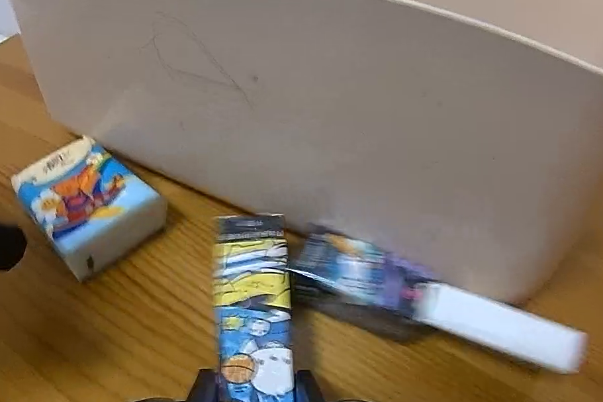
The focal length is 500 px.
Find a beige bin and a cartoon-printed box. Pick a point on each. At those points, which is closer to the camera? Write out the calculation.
Beige bin: pixel (384, 68), depth ~ 12.1 cm
Cartoon-printed box: pixel (252, 283), depth ~ 15.2 cm
Comparison: 12.1 < 15.2
Closer to the camera: beige bin
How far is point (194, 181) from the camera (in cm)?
20.8
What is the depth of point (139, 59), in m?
0.166
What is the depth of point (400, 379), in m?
0.174
